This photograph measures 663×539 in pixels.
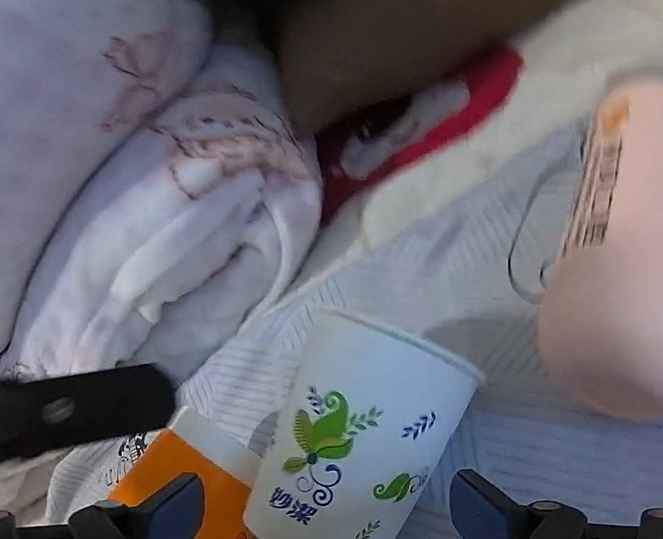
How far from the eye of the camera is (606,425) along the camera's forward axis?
0.15m

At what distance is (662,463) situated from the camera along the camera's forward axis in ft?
0.43

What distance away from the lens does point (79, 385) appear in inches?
4.23

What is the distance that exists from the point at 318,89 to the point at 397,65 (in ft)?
0.19

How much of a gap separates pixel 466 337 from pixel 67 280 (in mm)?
246

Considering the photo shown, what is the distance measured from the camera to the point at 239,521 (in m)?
0.19

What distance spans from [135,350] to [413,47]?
0.934ft

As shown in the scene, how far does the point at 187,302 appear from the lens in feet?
1.09

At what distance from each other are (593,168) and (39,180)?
288mm

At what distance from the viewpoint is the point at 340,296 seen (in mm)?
274

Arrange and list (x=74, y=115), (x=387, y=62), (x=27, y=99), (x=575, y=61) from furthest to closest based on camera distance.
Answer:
1. (x=387, y=62)
2. (x=575, y=61)
3. (x=74, y=115)
4. (x=27, y=99)

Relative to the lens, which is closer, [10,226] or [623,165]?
[623,165]

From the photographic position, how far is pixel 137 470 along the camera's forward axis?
7.93 inches

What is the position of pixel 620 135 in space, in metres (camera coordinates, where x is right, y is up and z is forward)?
(0.089, 0.046, 0.143)

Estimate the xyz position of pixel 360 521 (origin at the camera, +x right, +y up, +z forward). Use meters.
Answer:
(0.009, -0.076, 0.147)

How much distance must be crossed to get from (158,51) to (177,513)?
28.0cm

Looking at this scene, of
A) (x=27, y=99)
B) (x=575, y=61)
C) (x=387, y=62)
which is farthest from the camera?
(x=387, y=62)

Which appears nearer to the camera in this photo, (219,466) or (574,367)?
(574,367)

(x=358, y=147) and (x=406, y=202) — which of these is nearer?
(x=406, y=202)

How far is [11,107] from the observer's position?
241 millimetres

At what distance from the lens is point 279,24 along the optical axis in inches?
15.35

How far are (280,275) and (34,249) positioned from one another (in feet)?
0.56

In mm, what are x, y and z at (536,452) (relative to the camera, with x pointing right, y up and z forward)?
(71, -61, 163)
